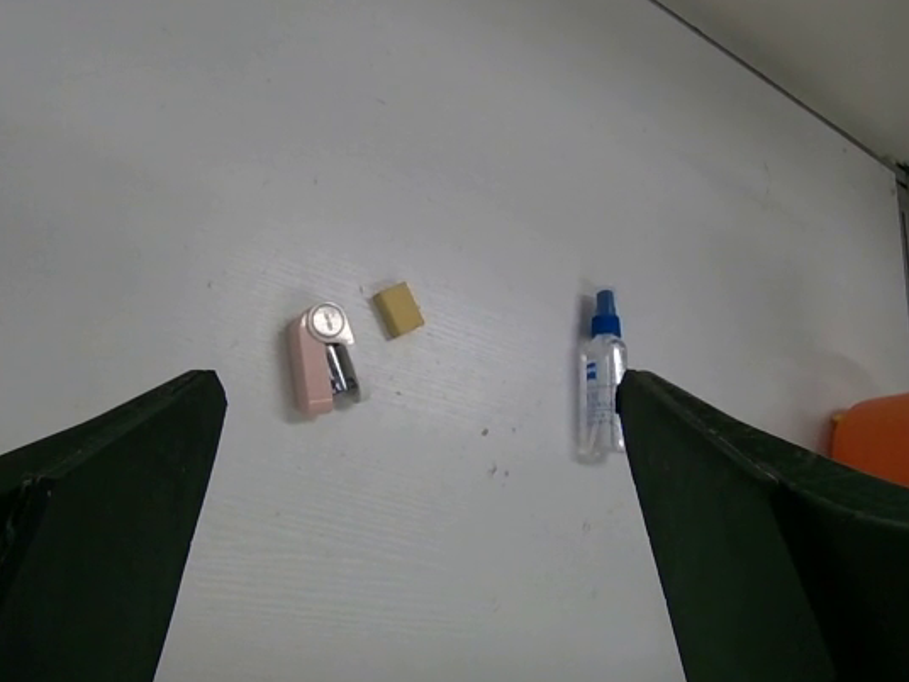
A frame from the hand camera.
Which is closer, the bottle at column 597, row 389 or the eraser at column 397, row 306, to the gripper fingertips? eraser
